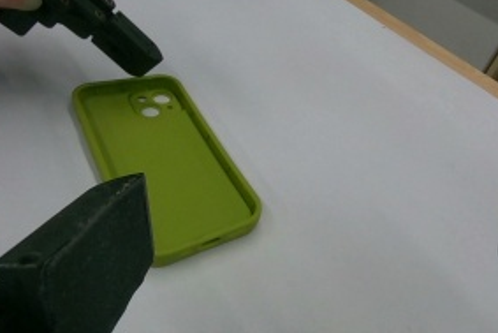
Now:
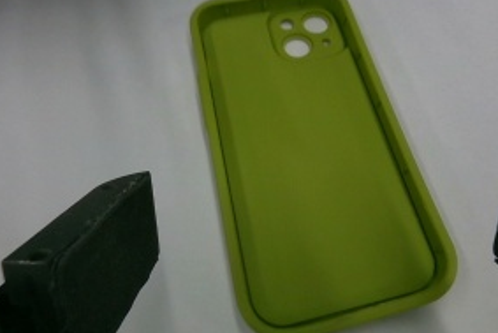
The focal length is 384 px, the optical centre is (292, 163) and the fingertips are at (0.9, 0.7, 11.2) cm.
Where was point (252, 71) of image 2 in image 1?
[121, 125]
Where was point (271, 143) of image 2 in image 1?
[140, 164]
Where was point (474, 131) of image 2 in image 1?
[267, 148]
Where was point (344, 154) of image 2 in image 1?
[189, 165]
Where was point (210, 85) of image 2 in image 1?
[95, 133]
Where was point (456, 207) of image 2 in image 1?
[261, 184]
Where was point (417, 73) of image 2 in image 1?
[230, 121]
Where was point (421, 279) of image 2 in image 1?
[243, 218]
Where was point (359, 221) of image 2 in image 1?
[203, 196]
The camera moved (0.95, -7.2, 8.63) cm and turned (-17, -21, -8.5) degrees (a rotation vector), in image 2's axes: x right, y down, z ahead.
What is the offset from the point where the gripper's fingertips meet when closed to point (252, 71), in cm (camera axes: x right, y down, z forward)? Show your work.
Same point in image 1: (121, 125)
Lens distortion: small
Corrected for the turn = (121, 125) rotated by (17, 21, 8.5) degrees = (281, -4)
Shift in y = -4 - 71 = -75 px
Pixels from centre = -4 - 163 = -167 px
Depth = (focal length * move down - pixels from centre * move ahead) / shift = (384 * (-7.2) - (-167) * 8.63) / (-75) = (-2764.8 - (-1441.21)) / (-75) = -1323.59 / (-75) = 17.6 cm
Right of the camera = (x - centre x) * depth / focal length = (252 - 292) * 17.6 / 384 = -1.8 cm
Down from the camera = (y - centre y) * depth / focal length = (71 - 163) * 17.6 / 384 = -4.2 cm
From the fingertips = (right, down, depth) - fingertips = (-1.8, -4.2, 17.6) - (0.9, 0.7, 11.2) = (-2.7, -4.9, 6.4) cm
Between the fingers? no
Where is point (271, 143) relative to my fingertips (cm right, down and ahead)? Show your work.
Same point in image 1: (140, 164)
Lens distortion: small
Corrected for the turn = (140, 164) rotated by (17, 21, 8.5) degrees = (295, 38)
Shift in y = 38 - 143 = -105 px
Pixels from centre = 38 - 163 = -125 px
Depth = (focal length * move down - pixels from centre * move ahead) / shift = (384 * (-7.2) - (-125) * 8.63) / (-105) = (-2764.8 - (-1078.75)) / (-105) = -1686.05 / (-105) = 16.1 cm
Right of the camera = (x - centre x) * depth / focal length = (271 - 292) * 16.1 / 384 = -0.9 cm
Down from the camera = (y - centre y) * depth / focal length = (143 - 163) * 16.1 / 384 = -0.8 cm
From the fingertips = (right, down, depth) - fingertips = (-0.9, -0.8, 16.1) - (0.9, 0.7, 11.2) = (-1.8, -1.5, 4.9) cm
Between the fingers? no
